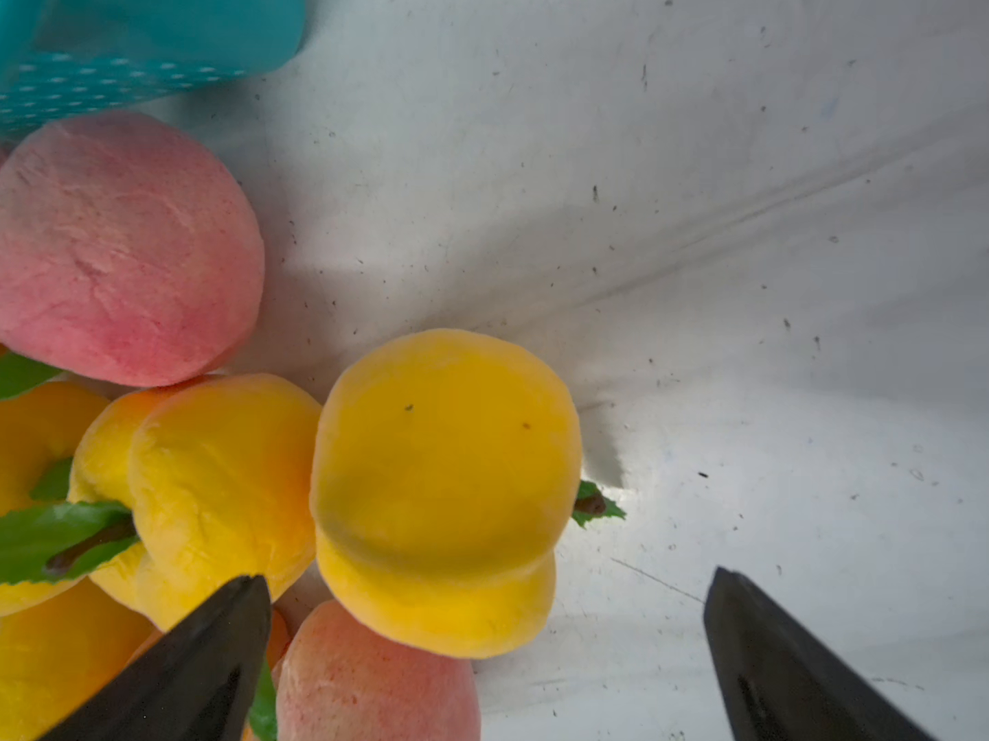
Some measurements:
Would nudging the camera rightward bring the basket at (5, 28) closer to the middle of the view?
No
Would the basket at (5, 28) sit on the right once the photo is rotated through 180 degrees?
Yes
